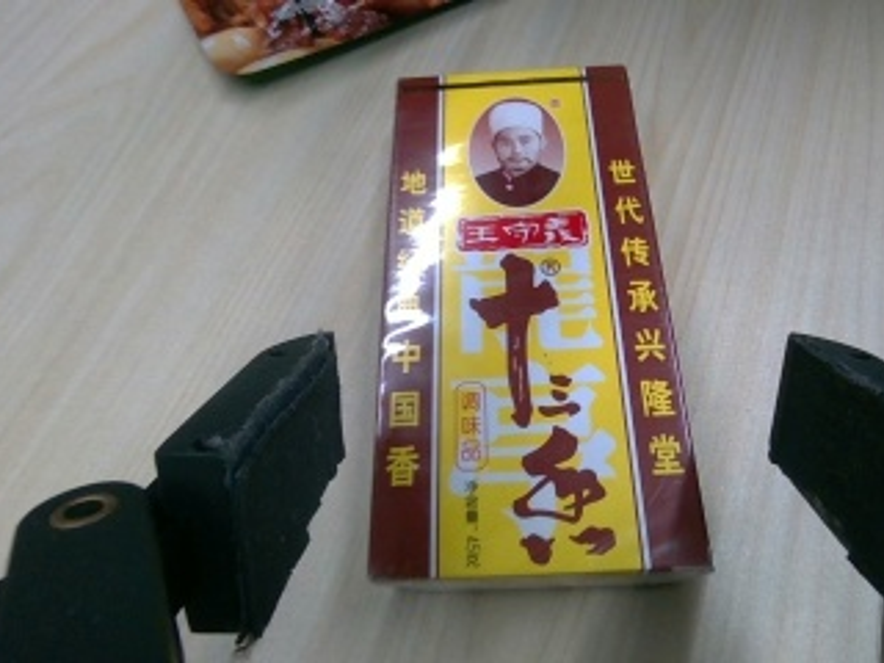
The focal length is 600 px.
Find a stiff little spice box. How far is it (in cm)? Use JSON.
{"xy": [537, 490], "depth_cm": 10.5}
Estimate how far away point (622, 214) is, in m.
0.13
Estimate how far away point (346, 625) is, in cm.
11.9
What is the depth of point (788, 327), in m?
0.14
